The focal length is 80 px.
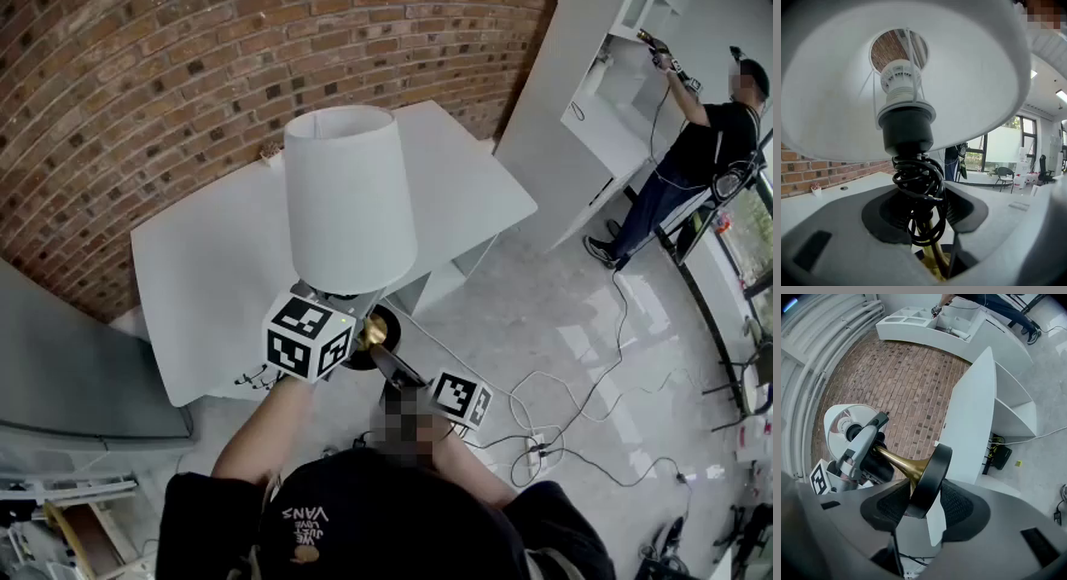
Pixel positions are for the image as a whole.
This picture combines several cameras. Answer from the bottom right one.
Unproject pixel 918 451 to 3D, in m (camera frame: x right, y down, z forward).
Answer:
(-0.054, 0.152, 0.855)

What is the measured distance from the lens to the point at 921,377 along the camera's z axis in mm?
846

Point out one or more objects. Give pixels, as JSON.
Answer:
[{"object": "brass stem", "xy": [895, 460]}]

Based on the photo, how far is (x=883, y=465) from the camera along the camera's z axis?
0.564ft

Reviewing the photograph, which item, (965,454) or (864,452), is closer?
(864,452)

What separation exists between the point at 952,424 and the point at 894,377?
2.725ft

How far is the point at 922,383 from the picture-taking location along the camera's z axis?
0.848 metres

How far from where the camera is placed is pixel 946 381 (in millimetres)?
874

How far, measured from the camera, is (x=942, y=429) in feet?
2.757

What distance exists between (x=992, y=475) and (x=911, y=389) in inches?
52.84

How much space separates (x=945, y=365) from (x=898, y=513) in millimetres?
1320

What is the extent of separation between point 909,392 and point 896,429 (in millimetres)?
420

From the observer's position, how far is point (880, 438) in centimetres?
19.8

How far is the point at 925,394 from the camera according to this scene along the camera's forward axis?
33.58 inches

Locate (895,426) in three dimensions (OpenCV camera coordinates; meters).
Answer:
(-0.292, -0.105, 0.828)

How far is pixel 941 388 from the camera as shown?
2.853ft

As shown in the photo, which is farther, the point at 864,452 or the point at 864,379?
the point at 864,379

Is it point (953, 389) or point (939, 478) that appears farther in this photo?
point (953, 389)
